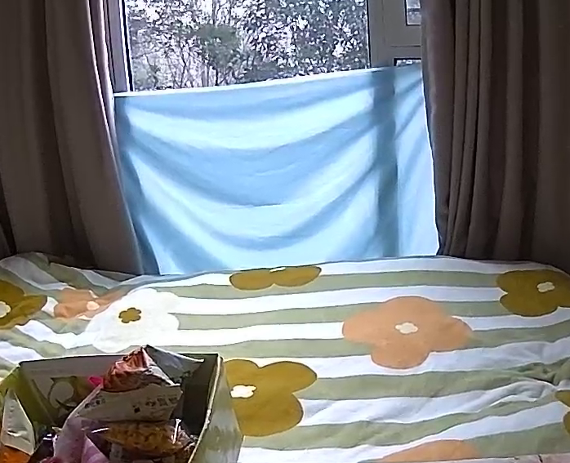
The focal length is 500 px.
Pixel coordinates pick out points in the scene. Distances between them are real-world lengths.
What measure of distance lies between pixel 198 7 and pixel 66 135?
25.08 inches

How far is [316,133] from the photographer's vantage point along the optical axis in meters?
1.67

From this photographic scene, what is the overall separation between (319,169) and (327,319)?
2.184ft

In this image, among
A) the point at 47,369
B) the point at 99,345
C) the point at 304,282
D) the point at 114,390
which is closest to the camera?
the point at 114,390

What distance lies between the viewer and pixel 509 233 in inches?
57.77

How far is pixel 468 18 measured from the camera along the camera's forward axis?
1.32m

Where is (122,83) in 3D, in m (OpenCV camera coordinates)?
(-0.611, -0.567, 1.747)

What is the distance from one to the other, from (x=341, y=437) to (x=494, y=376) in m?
0.34

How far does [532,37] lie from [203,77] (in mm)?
1094

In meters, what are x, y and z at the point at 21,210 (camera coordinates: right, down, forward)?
(-1.012, -0.131, 1.740)

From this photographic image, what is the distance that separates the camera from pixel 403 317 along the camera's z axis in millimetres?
1156

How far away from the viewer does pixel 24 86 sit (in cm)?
162.8

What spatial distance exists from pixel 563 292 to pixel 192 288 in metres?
1.03

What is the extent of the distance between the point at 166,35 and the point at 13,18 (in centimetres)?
62.8

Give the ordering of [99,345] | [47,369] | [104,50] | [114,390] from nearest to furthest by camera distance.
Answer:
[114,390]
[47,369]
[99,345]
[104,50]

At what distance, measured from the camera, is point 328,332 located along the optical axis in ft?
3.72

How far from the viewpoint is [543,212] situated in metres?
1.44

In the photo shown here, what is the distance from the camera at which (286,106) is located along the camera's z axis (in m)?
1.66

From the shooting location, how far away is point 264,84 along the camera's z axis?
1658 mm

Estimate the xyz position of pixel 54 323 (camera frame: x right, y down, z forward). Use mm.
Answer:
(-680, 231, 1335)

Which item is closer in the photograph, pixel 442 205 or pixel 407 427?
pixel 407 427

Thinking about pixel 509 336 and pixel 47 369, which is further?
pixel 509 336
